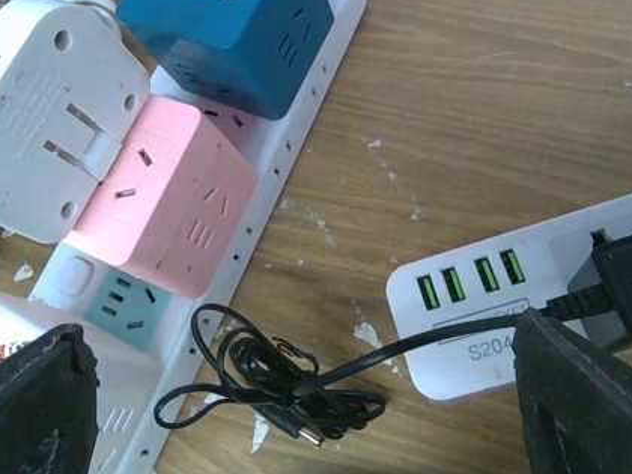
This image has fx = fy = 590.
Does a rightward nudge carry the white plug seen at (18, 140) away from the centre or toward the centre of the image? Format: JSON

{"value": "toward the centre"}

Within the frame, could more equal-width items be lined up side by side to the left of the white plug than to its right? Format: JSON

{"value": "no"}

